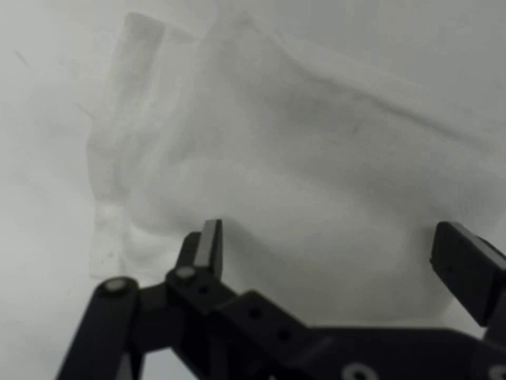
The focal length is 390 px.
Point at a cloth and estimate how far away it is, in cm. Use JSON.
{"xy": [256, 133], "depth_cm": 18.3}
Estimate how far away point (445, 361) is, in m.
0.087
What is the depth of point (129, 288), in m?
0.106
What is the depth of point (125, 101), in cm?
19.1
